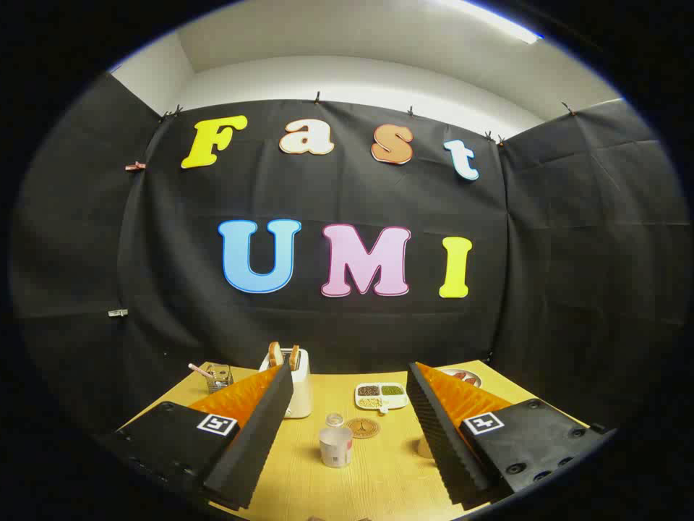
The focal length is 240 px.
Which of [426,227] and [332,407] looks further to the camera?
[426,227]

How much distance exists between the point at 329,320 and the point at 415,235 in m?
0.510

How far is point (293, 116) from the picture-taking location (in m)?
0.888

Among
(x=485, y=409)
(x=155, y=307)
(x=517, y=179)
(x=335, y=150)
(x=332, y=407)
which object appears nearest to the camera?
(x=485, y=409)

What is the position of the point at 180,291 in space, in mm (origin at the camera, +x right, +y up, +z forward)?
(-632, -125, 730)

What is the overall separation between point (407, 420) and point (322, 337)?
0.466 meters

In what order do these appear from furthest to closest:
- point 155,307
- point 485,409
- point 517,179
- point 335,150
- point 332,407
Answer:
1. point 517,179
2. point 335,150
3. point 155,307
4. point 332,407
5. point 485,409

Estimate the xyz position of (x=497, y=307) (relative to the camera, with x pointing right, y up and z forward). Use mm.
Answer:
(763, -268, 1005)

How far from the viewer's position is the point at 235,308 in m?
0.772

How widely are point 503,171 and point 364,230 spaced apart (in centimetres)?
100.2

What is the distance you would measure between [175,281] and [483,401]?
0.970m

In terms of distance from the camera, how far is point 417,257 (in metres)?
0.923

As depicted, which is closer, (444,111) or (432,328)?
(432,328)

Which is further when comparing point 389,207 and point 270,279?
point 389,207

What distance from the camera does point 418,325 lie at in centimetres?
90.1

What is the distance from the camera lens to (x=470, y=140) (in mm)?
1075

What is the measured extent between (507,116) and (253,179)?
6.353 feet

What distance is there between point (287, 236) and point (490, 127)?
5.112 ft

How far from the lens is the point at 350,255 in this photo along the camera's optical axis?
0.868 meters

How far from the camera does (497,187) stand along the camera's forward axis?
1.062 m

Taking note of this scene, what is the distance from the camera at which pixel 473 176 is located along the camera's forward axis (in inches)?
40.86

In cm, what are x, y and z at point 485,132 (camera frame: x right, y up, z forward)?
(89.0, 98.1, 113.3)

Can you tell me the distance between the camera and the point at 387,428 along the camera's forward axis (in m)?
0.416
